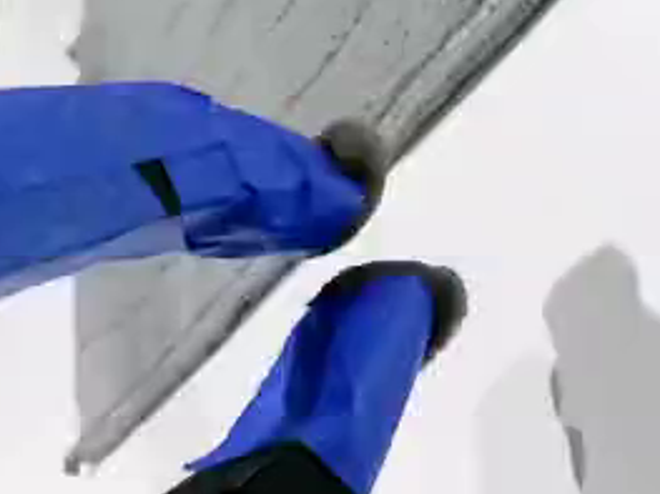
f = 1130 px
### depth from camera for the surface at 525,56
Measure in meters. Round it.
The surface at 525,56 appears at a camera distance of 0.16 m.

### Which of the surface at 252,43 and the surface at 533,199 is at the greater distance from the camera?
Of the surface at 252,43 and the surface at 533,199, the more remote from the camera is the surface at 252,43.

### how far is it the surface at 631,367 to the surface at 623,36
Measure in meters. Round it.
Between the surface at 631,367 and the surface at 623,36, the distance is 0.04 m.

